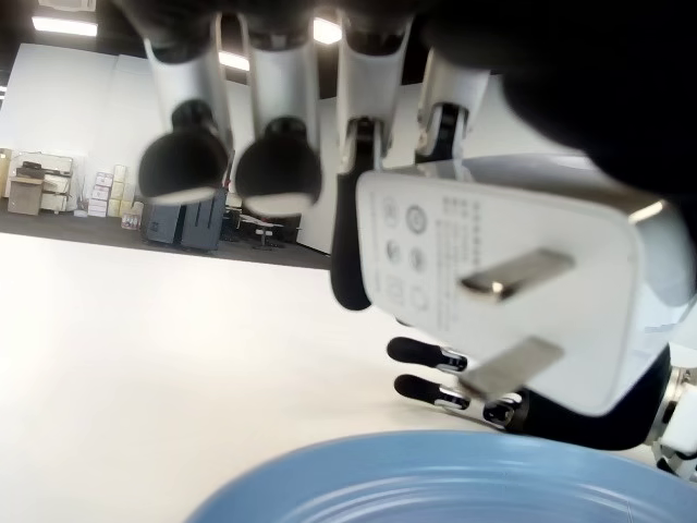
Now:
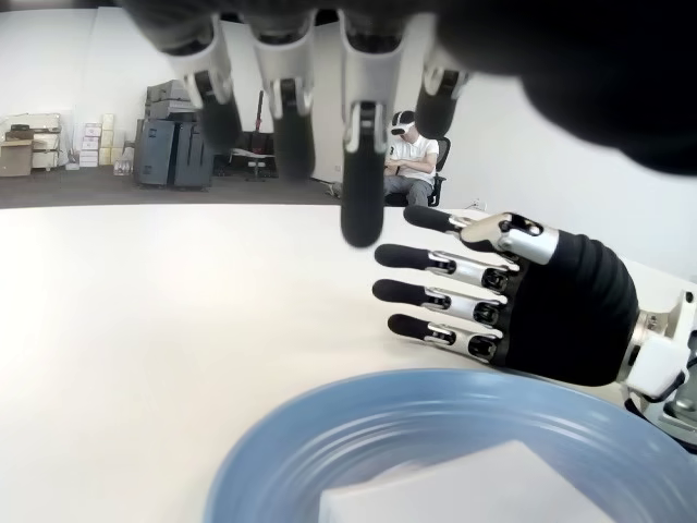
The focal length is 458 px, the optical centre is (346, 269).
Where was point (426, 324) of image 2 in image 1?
[437, 386]
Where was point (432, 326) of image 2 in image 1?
[444, 389]
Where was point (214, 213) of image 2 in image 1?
[215, 265]
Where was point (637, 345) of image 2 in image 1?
[673, 401]
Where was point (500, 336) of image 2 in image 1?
[518, 400]
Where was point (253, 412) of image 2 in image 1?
[233, 469]
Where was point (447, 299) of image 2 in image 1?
[462, 359]
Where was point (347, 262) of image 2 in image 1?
[352, 323]
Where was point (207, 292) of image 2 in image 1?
[197, 338]
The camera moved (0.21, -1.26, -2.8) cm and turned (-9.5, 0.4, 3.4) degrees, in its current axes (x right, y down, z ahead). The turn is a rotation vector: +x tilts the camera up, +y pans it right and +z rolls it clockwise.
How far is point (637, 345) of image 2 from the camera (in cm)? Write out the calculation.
Same point in image 1: (673, 401)
Lens distortion: too large to triangulate
Depth by eye ≈ 17.7 cm
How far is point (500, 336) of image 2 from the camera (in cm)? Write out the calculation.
Same point in image 1: (518, 400)
Lens distortion: too large to triangulate
Depth by eye ≈ 23.9 cm
